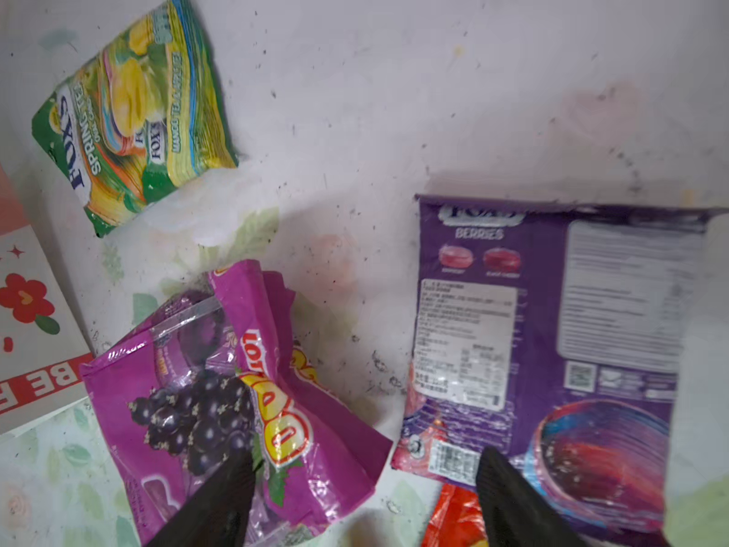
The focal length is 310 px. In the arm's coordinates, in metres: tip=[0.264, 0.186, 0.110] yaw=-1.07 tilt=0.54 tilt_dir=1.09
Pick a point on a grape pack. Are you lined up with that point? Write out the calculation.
Grape pack: pixel (200, 416)
Spot straight below the gripper: (408, 379)
Gap right in the image ≈ -0.102 m
Gap up in the image ≈ -0.013 m
Image right, in the arm's axes = (cos(yaw), sin(yaw)) = (cos(-1.07), sin(-1.07)) = (0.480, -0.877)
Image up, in the arm's axes = (-sin(yaw), cos(yaw)) = (0.877, 0.480)
Move = gap right × image right + gap up × image up = -0.102 × (0.480, -0.877) + (-0.013) × (0.877, 0.480) = (-0.060, 0.083) m
Goal = tip + move = (0.264, 0.186) + (-0.060, 0.083) = (0.204, 0.269) m
Length of the move = √((-0.060)² + 0.083²) = 0.102 m
Lined up (within 0.02 m)? 0.102 ≥ 0.02, so no
